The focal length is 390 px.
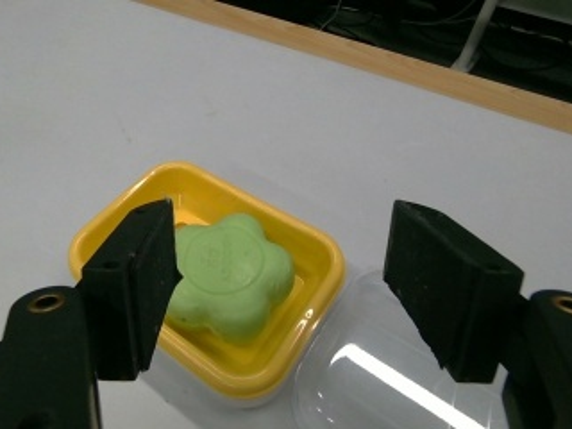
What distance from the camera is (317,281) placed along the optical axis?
205 mm

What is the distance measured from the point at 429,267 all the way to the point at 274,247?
110 mm

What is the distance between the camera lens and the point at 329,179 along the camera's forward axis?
280 mm

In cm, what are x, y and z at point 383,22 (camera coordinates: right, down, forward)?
(40.9, -81.4, 168.5)

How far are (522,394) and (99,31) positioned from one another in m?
0.466

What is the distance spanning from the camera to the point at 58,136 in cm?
29.7

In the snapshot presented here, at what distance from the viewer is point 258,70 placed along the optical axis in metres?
0.359

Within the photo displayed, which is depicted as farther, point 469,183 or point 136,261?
point 469,183

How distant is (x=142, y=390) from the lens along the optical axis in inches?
7.31

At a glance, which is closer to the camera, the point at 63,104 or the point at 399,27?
the point at 63,104

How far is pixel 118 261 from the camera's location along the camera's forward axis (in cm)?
6.8

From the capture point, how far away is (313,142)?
0.303 metres

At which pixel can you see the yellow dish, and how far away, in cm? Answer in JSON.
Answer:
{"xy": [315, 251], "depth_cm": 20.7}

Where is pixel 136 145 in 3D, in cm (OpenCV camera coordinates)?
(-11.7, -5.4, 29.3)

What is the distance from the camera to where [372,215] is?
0.262 m

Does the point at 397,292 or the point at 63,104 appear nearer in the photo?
the point at 397,292

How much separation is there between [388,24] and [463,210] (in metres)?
1.651

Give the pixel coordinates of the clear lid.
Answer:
(370,376)

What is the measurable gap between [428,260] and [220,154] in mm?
225
